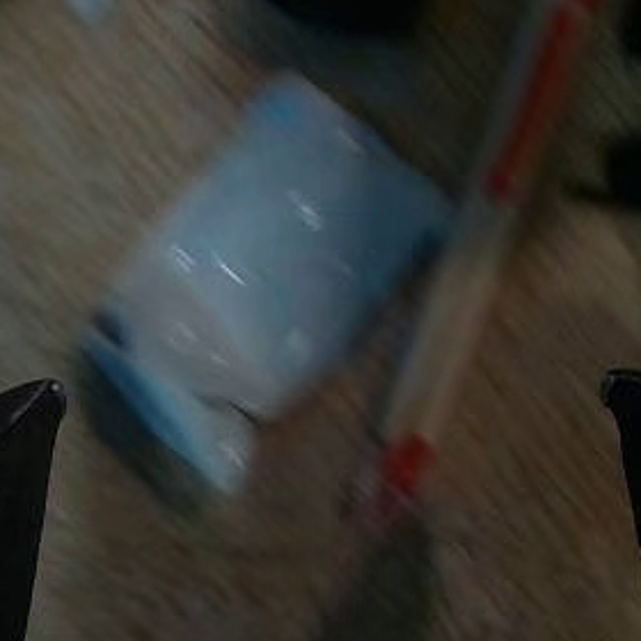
The real width of the wrapper is roughly 39 millimetres.
The real-world length of the wrapper comes to approximately 69 millimetres.
